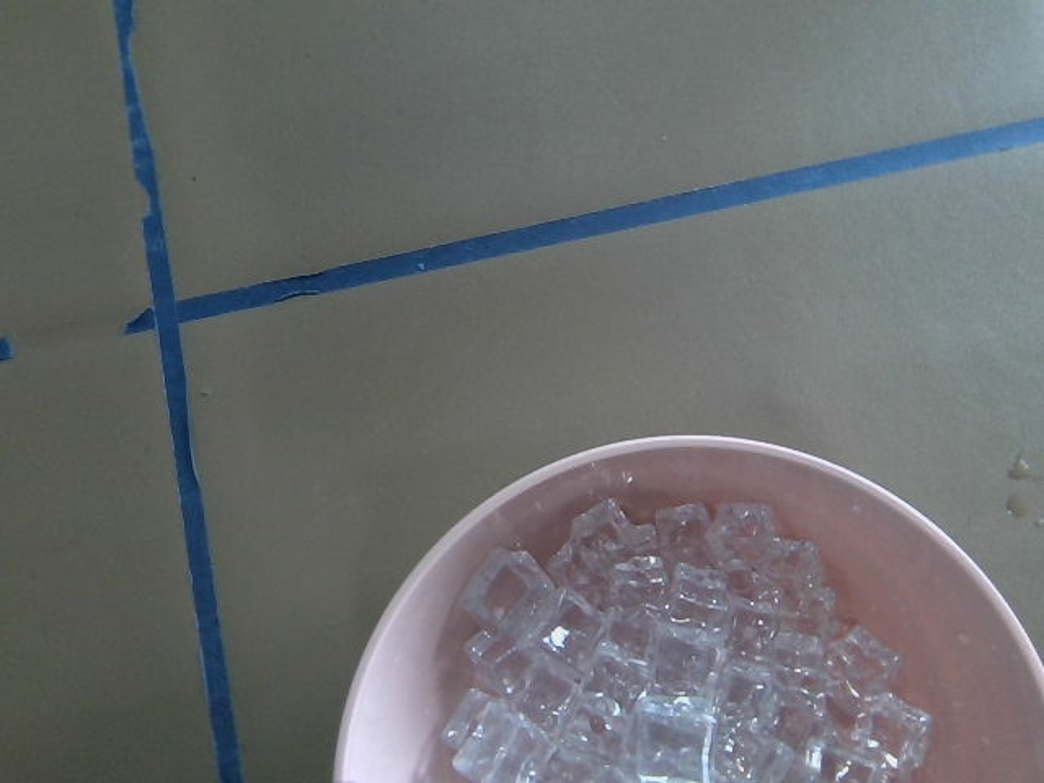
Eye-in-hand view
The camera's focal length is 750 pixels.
object width the ice at pixel (509, 586) = 0.030 metres
the ice at pixel (509, 586) distance from lens = 0.270 metres
